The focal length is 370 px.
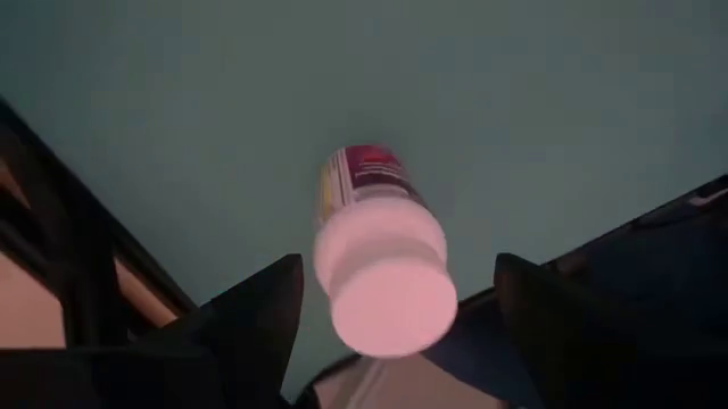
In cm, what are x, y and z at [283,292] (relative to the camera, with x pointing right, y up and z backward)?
(-2.0, -2.0, -8.8)

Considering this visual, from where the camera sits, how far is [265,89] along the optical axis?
225 mm

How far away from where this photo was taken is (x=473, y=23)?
221mm

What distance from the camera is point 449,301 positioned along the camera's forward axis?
14.2 centimetres

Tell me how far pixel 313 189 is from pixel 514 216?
0.15 metres

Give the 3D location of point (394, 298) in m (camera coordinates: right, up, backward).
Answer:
(0.010, -0.034, -0.139)

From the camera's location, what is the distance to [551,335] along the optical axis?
0.08m

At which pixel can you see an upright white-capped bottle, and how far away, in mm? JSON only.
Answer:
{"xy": [381, 284], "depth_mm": 136}

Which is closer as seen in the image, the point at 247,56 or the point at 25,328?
the point at 247,56

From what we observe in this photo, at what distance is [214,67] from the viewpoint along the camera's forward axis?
217mm

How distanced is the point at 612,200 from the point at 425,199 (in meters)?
0.15

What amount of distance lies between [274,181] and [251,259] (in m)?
0.07

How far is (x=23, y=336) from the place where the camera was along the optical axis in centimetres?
27.2

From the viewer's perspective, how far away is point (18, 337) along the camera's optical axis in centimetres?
27.3

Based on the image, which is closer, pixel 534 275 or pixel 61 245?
pixel 534 275

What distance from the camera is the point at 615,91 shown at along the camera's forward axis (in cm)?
24.7

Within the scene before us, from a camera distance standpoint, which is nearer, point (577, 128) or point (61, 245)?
point (61, 245)

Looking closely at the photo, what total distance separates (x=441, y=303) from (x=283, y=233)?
157mm
